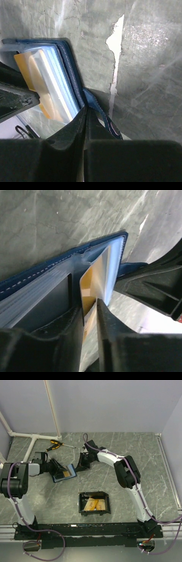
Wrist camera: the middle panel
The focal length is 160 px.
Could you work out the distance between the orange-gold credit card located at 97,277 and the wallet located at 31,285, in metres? My estimate is 0.067 metres.
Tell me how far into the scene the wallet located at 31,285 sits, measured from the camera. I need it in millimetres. I'd say 93 millimetres.
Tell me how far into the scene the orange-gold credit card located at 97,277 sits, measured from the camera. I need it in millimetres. It's roughly 147 millimetres from the lens.
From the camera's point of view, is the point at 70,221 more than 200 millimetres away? no
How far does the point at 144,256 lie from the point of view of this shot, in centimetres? About 26.3 centimetres.
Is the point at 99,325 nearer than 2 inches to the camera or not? no
